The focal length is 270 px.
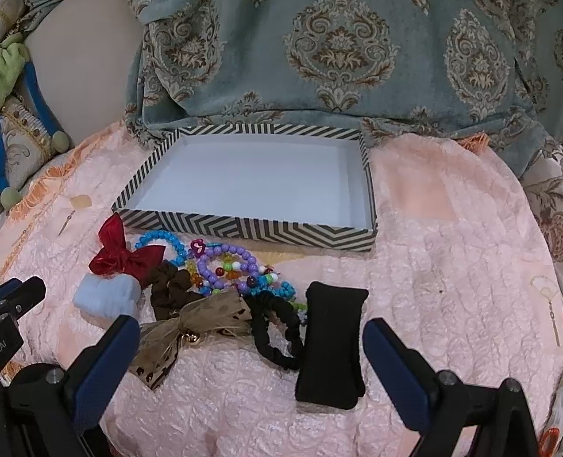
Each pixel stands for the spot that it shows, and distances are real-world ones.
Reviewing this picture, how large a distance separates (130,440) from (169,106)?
22.89 inches

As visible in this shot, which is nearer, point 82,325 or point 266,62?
point 82,325

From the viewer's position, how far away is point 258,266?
283 millimetres

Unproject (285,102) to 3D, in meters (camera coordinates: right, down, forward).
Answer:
(0.013, -0.234, 0.464)

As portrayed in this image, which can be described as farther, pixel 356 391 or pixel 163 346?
pixel 163 346

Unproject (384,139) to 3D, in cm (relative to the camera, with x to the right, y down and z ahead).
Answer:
(18.3, -15.6, 43.2)

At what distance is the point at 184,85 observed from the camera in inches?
18.64

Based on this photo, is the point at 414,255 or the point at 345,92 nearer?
the point at 414,255

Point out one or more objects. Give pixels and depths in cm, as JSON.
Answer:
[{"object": "light blue scrunchie", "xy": [106, 297], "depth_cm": 21.9}, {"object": "blue-grey patterned blanket", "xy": [328, 49], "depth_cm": 42.1}]

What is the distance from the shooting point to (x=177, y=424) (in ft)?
0.545

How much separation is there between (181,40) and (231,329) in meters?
0.547

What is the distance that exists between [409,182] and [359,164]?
81mm

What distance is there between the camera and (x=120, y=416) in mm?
167

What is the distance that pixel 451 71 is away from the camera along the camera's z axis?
386 mm

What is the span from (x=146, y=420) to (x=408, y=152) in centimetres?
51.3

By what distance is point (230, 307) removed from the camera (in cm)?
21.5

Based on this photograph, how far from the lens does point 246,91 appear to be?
0.478 m

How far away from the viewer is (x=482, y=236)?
292 millimetres
